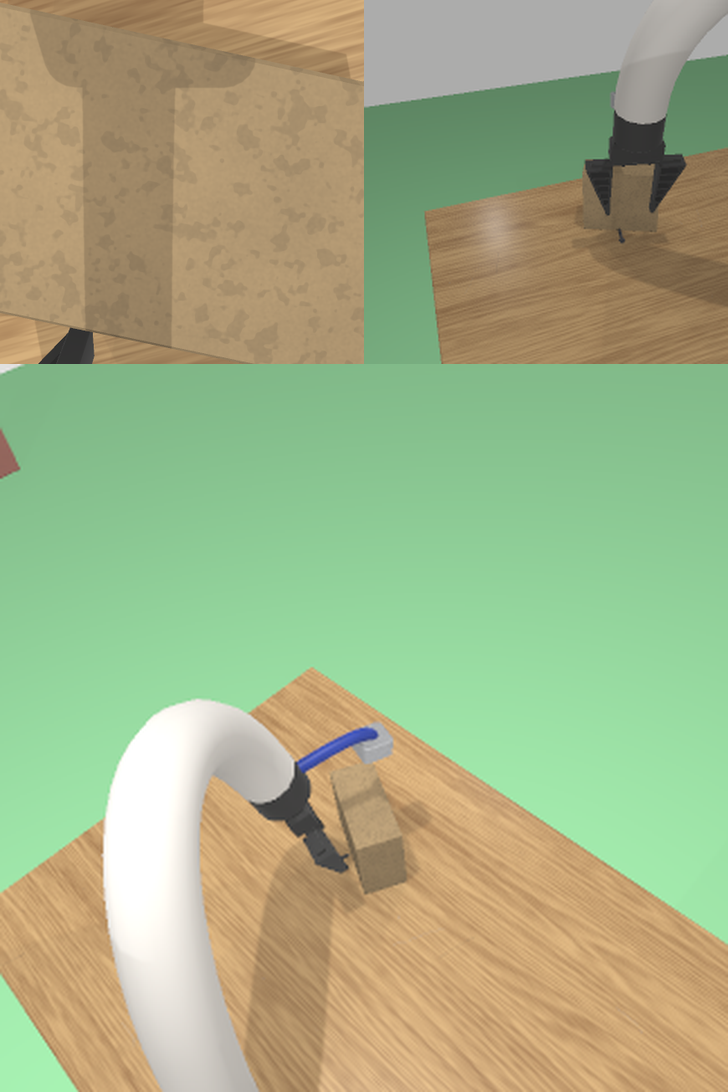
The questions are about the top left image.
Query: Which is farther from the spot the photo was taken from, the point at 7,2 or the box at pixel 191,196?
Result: point at 7,2
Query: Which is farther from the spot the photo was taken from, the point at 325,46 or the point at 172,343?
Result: point at 325,46
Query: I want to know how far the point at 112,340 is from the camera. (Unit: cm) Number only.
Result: 19.5
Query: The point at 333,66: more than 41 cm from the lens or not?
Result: no
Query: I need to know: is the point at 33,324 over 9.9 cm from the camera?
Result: yes
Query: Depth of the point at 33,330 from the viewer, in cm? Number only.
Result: 19.6
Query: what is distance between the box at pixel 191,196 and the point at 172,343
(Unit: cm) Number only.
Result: 2.7
